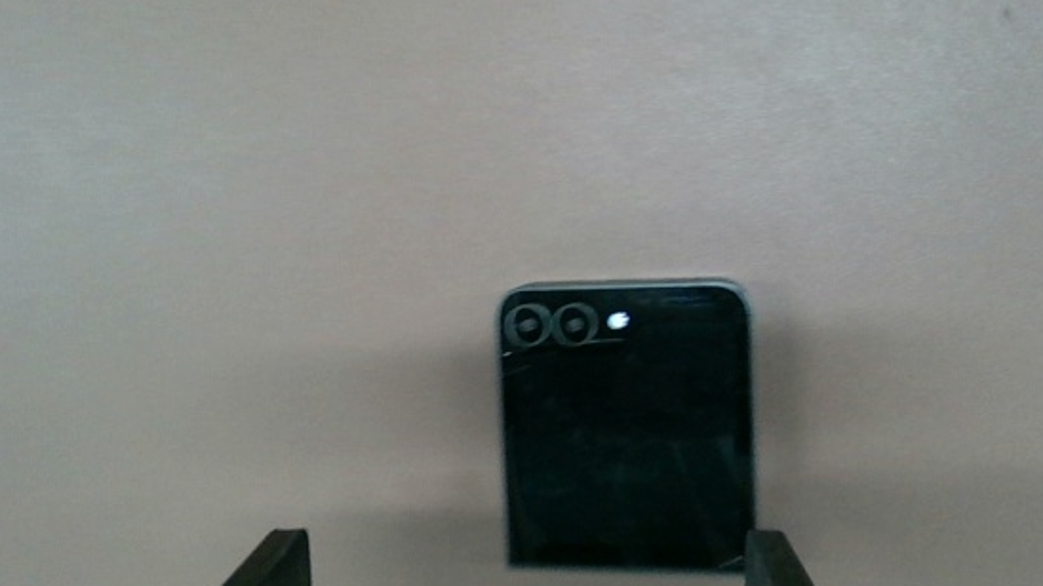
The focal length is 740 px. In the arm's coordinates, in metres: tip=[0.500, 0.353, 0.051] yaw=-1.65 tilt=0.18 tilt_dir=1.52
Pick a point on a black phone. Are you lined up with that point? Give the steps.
Black phone: pixel (627, 375)
Going straight down, the gripper lands at: (567, 474)
Gap right in the image ≈ 0.017 m
Gap up in the image ≈ 0.029 m
Image right, in the arm's axes = (cos(yaw), sin(yaw)) = (cos(-1.65), sin(-1.65)) = (-0.079, -0.997)
Image up, in the arm's axes = (-sin(yaw), cos(yaw)) = (0.997, -0.079)
Move = gap right * image right + gap up * image up = 0.017 * (-0.079, -0.997) + 0.029 * (0.997, -0.079) = (0.028, -0.019) m
New position = tip + move = (0.500, 0.353) + (0.028, -0.019) = (0.528, 0.334) m
Distance to move = sqrt(0.028^2 + (-0.019)^2) = 0.034 m
Lined up (within 0.02 m)? 0.034 >= 0.02, so no
